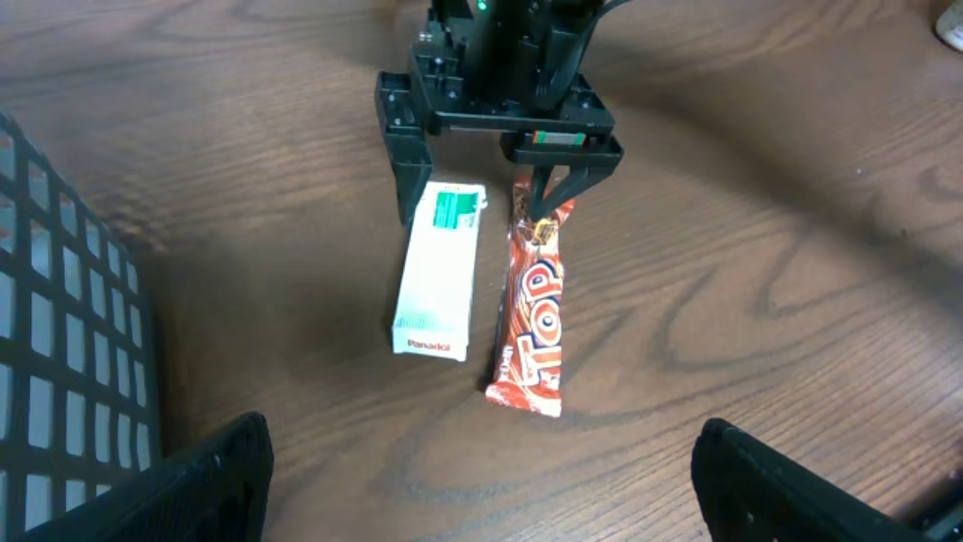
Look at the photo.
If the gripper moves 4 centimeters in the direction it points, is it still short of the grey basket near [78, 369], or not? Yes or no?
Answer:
yes
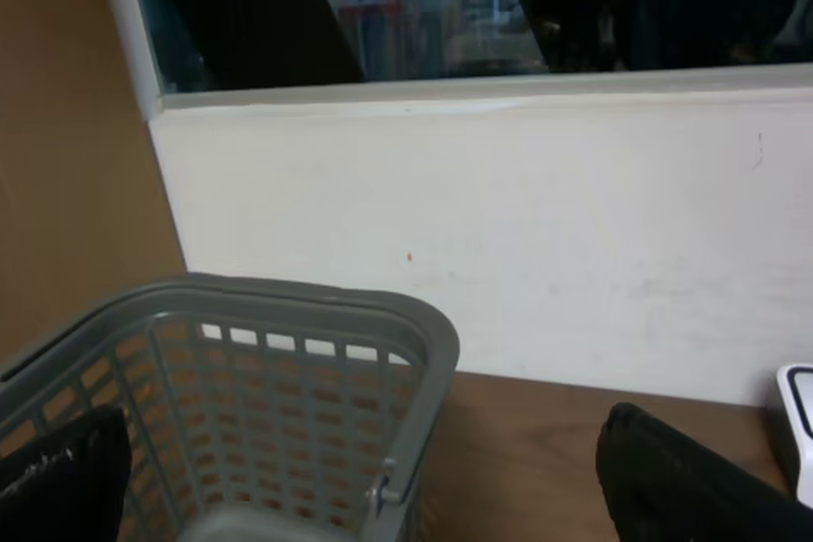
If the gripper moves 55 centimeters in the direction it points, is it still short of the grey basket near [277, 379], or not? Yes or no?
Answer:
no
